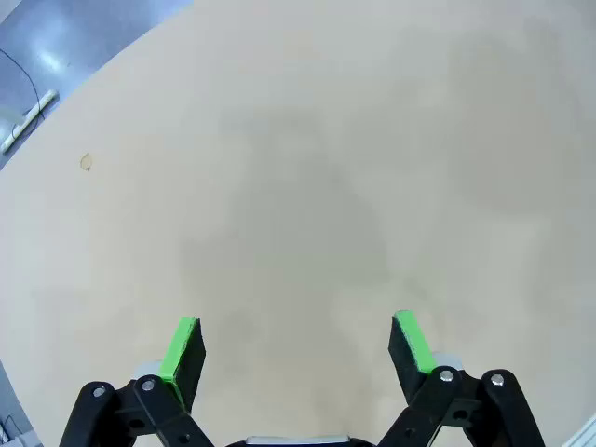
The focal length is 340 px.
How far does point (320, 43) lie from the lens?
0.27 meters

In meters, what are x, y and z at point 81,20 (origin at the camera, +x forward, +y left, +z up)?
(1.476, 1.316, 1.290)

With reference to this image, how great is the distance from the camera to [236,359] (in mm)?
250

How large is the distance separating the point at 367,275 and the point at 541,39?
0.32 meters

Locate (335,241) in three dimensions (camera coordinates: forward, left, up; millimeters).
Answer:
(253, -30, -8)

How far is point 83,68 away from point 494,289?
1.97 meters

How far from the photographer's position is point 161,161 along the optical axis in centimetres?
27.7

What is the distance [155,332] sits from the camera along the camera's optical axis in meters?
0.26

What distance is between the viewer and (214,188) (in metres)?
0.27

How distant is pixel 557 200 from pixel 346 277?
0.667 feet

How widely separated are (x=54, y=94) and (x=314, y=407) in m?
1.95

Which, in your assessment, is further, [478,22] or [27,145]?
[27,145]

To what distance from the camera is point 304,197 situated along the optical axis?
259 mm

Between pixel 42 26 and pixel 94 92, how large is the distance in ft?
7.75

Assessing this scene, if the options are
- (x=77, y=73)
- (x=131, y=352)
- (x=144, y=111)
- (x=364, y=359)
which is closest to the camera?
(x=364, y=359)

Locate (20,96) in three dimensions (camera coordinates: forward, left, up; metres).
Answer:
(1.465, 1.714, 0.832)

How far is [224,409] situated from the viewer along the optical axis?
0.24 m

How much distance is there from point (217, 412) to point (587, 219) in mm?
371

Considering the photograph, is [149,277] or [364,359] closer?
[364,359]

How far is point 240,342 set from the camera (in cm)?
25.1

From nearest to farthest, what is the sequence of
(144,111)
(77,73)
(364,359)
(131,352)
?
1. (364,359)
2. (131,352)
3. (144,111)
4. (77,73)

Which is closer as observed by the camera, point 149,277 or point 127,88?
point 149,277

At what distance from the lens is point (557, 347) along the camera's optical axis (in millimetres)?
220
